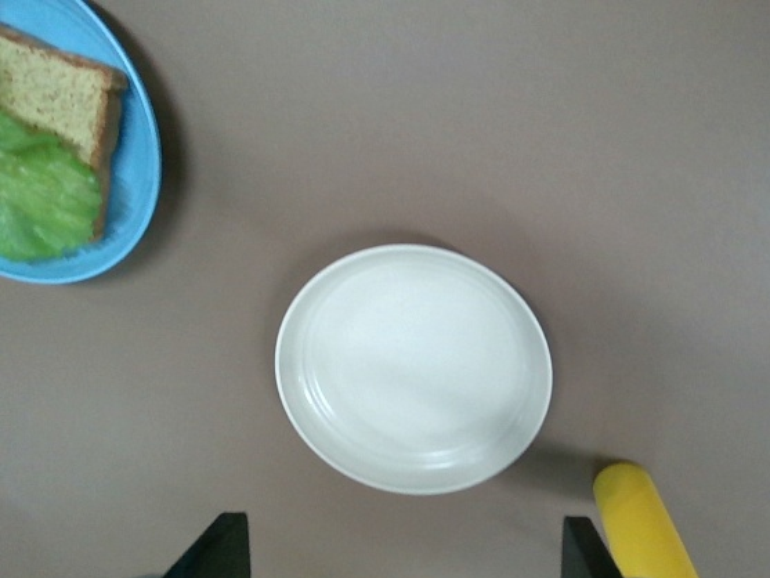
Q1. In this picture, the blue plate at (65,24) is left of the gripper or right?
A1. That's left.

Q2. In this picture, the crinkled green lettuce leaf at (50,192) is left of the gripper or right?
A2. That's left.

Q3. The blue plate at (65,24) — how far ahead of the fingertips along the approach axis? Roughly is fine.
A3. Roughly 19 centimeters.

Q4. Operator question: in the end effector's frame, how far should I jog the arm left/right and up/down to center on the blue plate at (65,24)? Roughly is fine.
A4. It's 22 centimeters left and 23 centimeters up in the gripper's frame.

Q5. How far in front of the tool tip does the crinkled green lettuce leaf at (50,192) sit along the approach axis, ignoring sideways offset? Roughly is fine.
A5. 20 centimeters or so.

